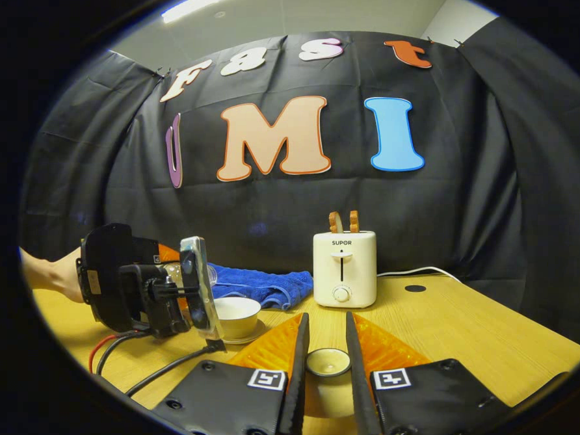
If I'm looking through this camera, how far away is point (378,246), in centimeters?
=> 56.3
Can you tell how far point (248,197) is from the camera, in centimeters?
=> 67.7
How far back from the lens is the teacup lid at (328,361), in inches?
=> 3.6
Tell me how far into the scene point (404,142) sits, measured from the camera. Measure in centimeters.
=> 52.2
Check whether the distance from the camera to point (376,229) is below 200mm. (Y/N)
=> N
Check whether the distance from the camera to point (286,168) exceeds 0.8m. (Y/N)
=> N
